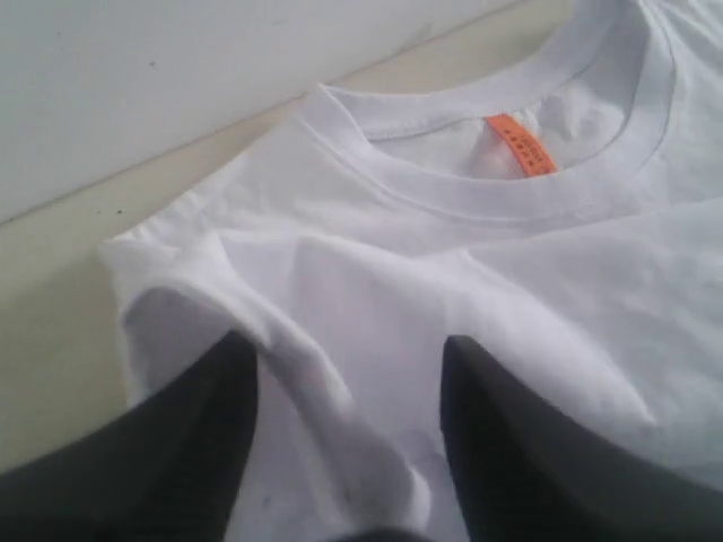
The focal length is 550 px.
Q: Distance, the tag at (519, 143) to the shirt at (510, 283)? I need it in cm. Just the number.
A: 7.1
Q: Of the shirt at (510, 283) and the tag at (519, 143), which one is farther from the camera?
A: tag
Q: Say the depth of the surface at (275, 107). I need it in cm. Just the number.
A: 25.7
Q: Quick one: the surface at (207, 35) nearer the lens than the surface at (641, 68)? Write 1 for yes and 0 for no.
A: 1
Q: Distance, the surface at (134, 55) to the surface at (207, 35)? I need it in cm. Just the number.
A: 2.7
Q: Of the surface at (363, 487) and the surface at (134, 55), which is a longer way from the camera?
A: surface at (134, 55)
